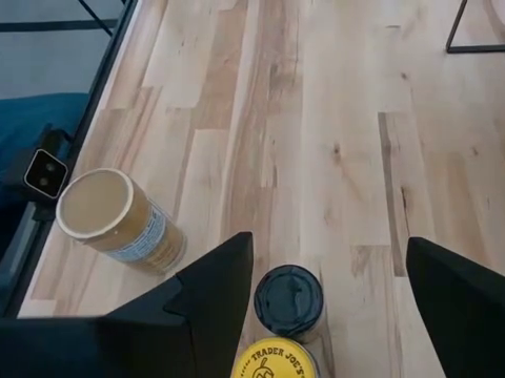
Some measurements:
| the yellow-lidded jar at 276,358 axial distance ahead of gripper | 5.5cm |
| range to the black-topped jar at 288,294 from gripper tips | 11.9cm |
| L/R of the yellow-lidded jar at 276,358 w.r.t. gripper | Left |
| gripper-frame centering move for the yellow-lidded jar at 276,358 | 2.5cm to the left, 10.5cm down |
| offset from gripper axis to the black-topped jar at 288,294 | 1.8cm to the left, 8.2cm down |
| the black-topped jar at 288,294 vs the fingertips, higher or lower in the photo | Lower |
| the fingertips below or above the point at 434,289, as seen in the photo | Above |
